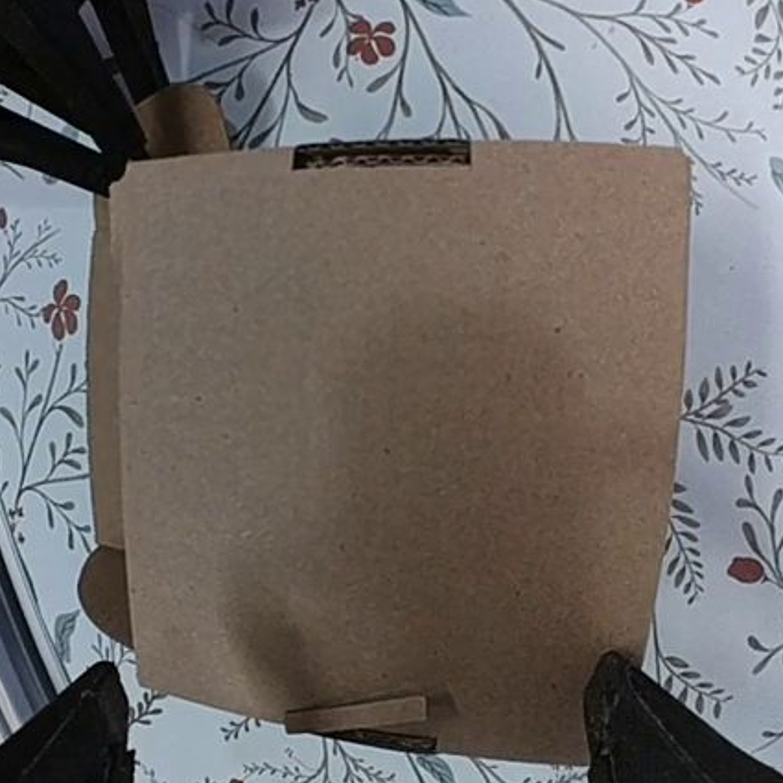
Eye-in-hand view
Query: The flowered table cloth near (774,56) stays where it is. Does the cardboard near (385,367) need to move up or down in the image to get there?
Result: up
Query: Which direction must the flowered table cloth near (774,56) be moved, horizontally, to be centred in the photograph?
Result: left
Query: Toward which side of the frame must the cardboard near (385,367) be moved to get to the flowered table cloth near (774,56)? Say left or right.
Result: right
